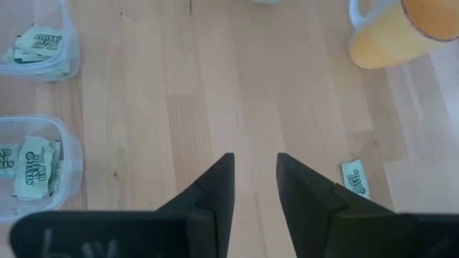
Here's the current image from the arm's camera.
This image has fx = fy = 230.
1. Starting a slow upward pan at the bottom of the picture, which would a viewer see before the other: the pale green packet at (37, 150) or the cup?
the pale green packet
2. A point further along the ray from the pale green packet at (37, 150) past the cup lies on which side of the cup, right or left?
right
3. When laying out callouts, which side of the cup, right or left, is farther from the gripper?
right
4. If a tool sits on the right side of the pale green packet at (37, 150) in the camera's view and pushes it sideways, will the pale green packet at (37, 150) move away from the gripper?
yes
